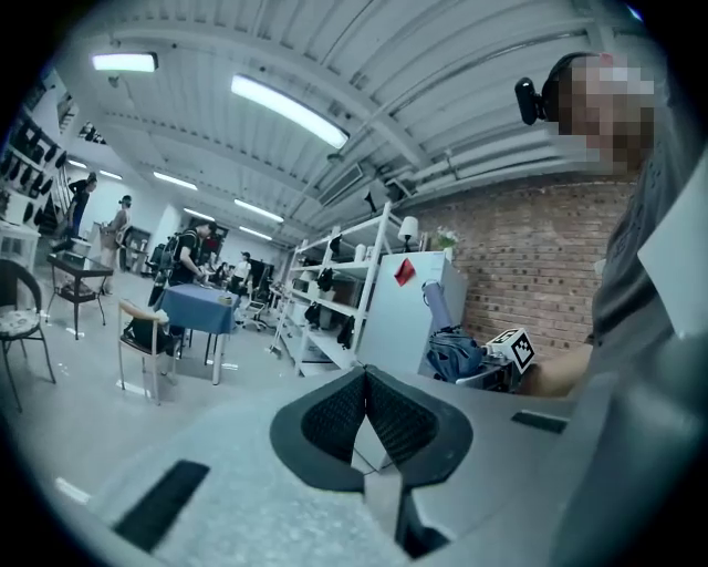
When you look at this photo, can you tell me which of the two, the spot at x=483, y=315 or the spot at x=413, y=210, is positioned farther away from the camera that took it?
the spot at x=413, y=210
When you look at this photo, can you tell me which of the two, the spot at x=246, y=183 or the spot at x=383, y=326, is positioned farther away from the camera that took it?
the spot at x=246, y=183
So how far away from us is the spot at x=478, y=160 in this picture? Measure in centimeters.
~113.8cm
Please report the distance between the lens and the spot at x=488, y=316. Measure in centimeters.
~107.4cm
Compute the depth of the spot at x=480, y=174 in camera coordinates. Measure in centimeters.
~114.5cm
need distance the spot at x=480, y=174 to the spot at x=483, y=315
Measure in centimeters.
~123.9cm
